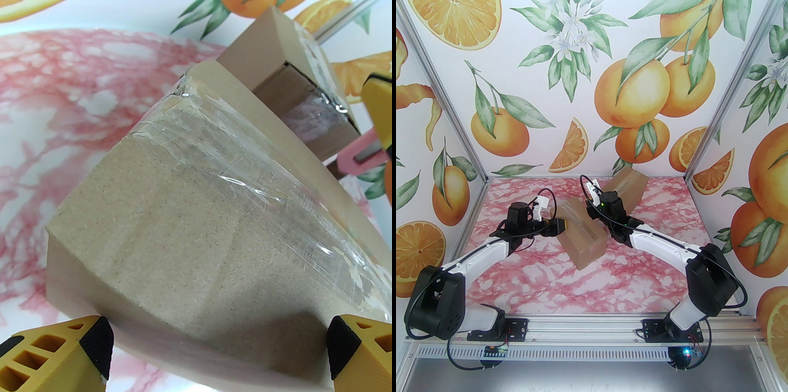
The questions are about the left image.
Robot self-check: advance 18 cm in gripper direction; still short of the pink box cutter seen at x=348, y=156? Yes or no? No.
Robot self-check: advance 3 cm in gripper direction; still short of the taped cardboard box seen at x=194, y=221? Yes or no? No.
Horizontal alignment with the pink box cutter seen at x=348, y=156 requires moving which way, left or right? Right.
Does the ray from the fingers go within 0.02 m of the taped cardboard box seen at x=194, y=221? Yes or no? No.
